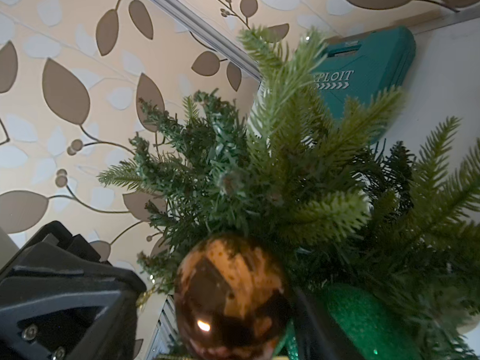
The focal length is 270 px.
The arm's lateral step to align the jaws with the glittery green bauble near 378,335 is 0.068 m right.
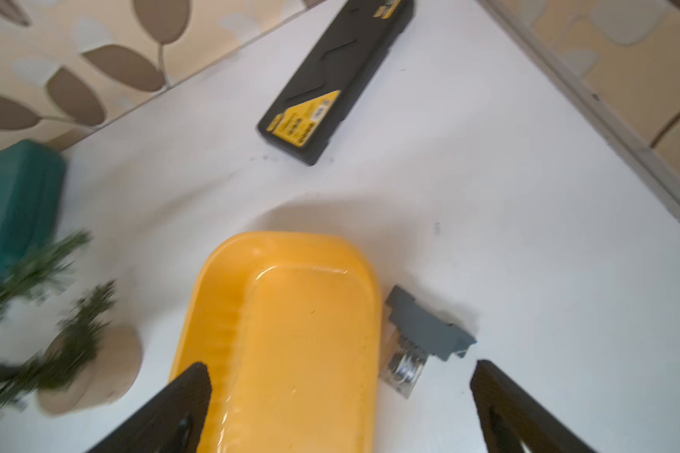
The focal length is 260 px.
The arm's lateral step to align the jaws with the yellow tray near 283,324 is 0.054 m left.
